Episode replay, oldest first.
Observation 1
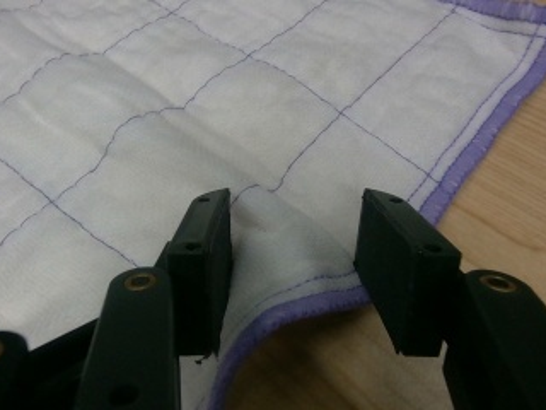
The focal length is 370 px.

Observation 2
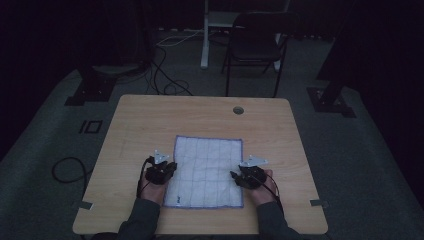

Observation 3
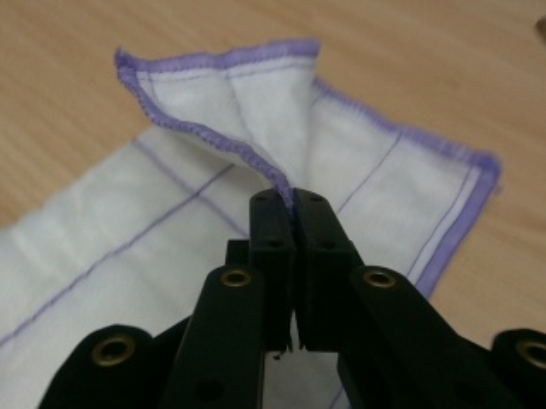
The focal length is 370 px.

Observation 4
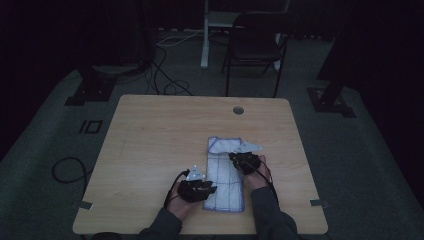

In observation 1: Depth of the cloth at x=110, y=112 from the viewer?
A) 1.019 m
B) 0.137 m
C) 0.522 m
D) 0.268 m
B)
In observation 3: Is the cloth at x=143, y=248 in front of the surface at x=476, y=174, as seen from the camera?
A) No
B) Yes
B)
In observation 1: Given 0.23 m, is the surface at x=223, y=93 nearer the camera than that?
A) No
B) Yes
B)
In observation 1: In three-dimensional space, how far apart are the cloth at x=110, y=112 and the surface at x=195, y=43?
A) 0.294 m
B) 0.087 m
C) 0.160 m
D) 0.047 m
D)
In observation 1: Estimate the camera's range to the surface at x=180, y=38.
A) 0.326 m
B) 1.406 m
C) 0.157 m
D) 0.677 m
C)
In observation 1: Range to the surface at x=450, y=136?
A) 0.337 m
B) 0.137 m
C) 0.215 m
B)
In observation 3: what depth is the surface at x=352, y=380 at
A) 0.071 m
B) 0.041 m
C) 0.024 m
A)
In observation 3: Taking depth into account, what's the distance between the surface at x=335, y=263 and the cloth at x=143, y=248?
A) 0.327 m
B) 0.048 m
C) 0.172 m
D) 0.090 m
D)
